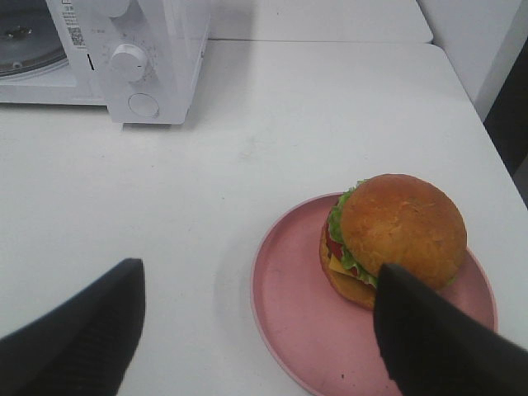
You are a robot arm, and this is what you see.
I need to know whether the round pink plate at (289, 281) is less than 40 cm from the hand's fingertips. yes
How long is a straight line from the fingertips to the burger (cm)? Distance is 21.6 cm.
